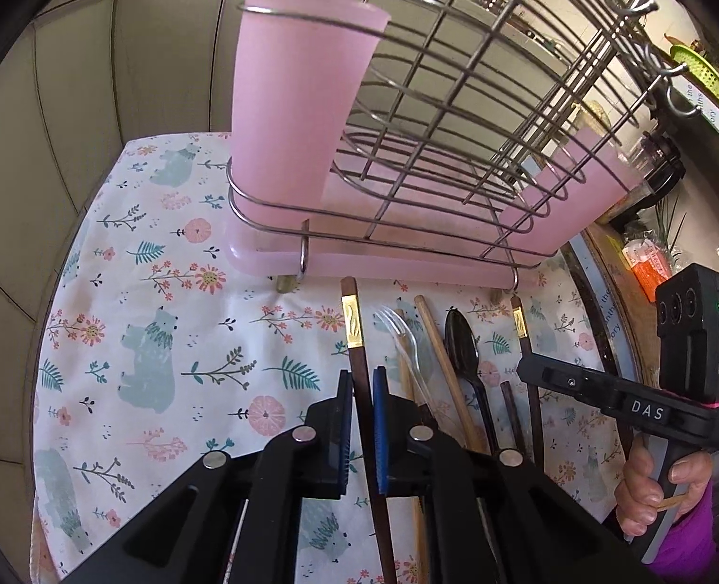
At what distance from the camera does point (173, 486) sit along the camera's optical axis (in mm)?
52

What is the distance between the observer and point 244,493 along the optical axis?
0.207ft

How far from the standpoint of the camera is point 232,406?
0.460ft

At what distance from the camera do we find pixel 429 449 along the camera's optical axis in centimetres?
7.1

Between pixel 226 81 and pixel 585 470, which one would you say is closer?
pixel 585 470

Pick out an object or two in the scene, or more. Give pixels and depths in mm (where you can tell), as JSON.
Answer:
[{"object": "pink wire rack", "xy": [409, 190]}, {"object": "printed cloth", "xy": [163, 284], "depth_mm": 159}]

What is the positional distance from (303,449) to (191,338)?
0.117 m

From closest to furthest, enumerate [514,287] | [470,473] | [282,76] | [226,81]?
[470,473], [282,76], [514,287], [226,81]

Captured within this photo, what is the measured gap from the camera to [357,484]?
0.451 ft

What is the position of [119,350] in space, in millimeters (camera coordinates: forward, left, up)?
(129, 145, -34)

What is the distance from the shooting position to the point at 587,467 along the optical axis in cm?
18.1

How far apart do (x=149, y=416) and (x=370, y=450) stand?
0.397 feet

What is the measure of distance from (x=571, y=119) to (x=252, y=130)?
2.051 feet

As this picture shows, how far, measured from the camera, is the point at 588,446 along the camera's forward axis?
193 mm

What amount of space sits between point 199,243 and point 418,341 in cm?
16.9

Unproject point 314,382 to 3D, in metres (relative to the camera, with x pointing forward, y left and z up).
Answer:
(0.162, 0.026, -0.052)

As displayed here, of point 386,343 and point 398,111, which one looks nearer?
point 386,343

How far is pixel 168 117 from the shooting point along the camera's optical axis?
0.705 metres
